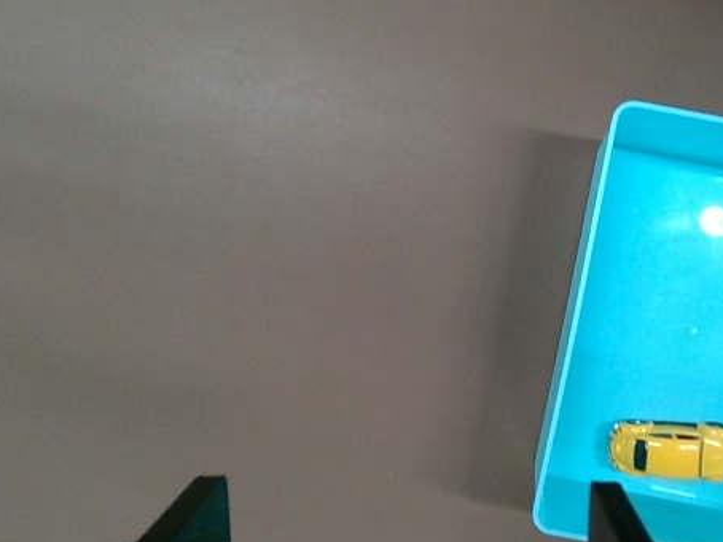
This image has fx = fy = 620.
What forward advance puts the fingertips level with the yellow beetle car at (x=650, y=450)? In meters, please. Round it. Roughly 0.33 m.
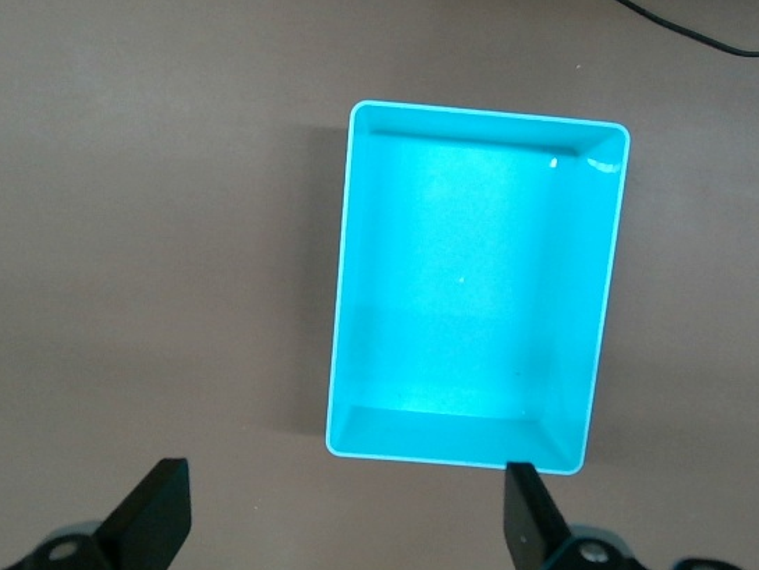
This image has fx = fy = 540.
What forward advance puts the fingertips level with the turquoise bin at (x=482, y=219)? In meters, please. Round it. Roughly 0.41 m.
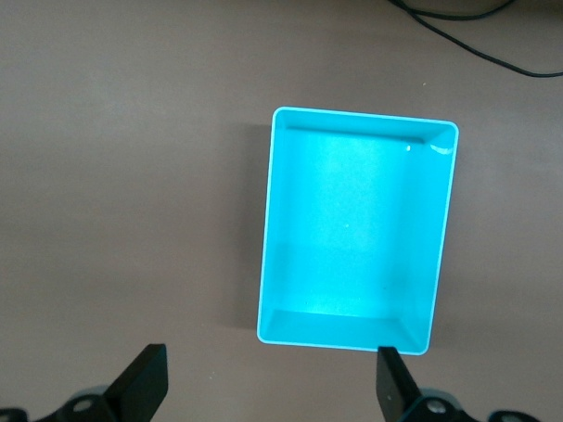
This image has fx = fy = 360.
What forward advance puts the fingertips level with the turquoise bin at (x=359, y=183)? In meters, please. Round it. Roughly 0.41 m.
